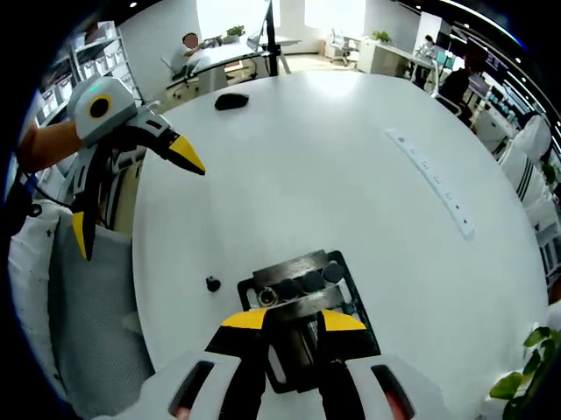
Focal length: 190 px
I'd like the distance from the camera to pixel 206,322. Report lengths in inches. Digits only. 7.7
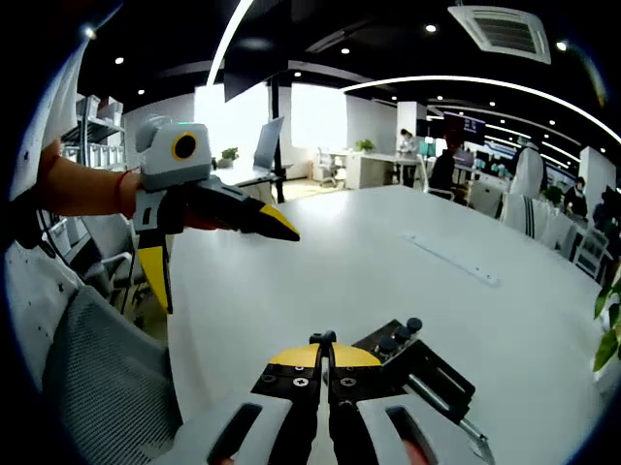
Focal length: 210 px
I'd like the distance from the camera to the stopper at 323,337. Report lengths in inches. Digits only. 4.8
